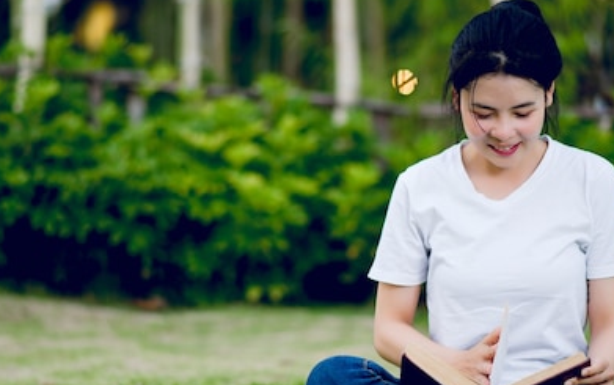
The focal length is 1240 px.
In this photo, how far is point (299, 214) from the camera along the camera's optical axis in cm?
767

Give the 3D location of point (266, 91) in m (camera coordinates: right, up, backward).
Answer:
(-0.27, 0.67, -8.31)

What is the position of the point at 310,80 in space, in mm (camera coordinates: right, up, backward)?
(39, 1394, -15502)

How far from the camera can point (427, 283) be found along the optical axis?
110 inches

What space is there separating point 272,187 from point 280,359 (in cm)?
229

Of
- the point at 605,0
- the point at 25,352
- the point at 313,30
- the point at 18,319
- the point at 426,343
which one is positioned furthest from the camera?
the point at 313,30

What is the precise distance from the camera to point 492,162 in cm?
274

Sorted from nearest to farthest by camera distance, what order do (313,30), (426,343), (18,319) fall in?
(426,343) < (18,319) < (313,30)

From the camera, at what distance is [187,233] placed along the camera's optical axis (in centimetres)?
779

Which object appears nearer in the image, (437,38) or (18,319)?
(18,319)

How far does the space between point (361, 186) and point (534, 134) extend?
203 inches

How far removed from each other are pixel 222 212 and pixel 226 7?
6.81 metres

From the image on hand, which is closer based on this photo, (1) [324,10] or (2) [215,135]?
(2) [215,135]

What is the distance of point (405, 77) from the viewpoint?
277 cm

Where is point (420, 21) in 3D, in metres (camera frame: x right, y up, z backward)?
(1.07, 1.61, -11.71)

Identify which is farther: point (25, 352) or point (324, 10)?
point (324, 10)

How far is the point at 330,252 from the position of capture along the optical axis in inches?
312

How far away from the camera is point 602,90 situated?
8.83 metres

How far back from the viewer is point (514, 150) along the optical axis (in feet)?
8.77

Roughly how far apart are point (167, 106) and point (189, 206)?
1.01m

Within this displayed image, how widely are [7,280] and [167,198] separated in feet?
3.97

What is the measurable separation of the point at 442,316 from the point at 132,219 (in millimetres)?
5055

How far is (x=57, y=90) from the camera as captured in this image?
785cm
